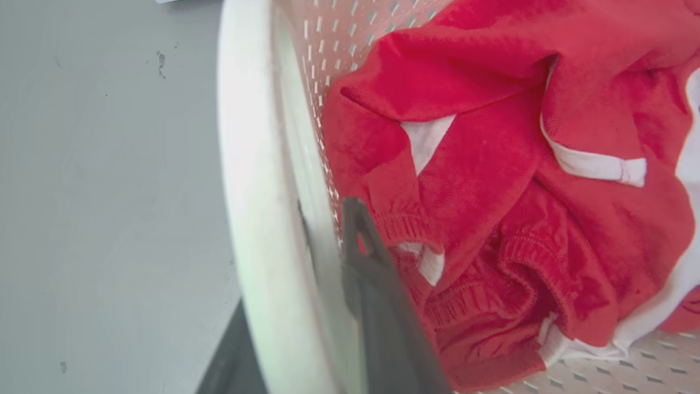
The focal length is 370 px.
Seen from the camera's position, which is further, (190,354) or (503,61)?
(190,354)

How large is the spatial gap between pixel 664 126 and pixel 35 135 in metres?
0.677

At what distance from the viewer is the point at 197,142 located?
0.493 metres

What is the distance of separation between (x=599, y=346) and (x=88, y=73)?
64.1 cm

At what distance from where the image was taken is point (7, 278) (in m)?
0.460

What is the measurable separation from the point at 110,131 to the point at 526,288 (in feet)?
1.741

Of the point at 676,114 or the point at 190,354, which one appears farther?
the point at 190,354

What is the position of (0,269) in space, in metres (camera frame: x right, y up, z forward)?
(-0.464, -0.097, 0.461)

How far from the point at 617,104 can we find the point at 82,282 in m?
0.581

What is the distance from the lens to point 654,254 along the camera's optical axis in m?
0.202

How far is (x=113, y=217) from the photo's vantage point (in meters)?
0.476

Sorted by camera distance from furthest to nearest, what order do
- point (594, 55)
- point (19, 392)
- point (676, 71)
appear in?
point (19, 392), point (676, 71), point (594, 55)

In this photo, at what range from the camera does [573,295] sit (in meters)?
0.207

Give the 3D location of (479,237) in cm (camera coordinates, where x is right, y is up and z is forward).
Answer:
(7.0, -2.2, 20.4)

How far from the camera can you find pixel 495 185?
0.209m

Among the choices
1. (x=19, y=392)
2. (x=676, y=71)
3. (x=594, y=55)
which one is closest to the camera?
(x=594, y=55)

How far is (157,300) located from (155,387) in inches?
4.16

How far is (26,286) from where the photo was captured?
46.0 centimetres

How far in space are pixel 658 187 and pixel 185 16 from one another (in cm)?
57.1

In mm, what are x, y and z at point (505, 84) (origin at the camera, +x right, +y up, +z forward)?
(85, 62, 204)

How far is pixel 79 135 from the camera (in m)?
0.488

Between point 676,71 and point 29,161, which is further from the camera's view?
point 29,161

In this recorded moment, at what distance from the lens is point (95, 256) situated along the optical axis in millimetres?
469
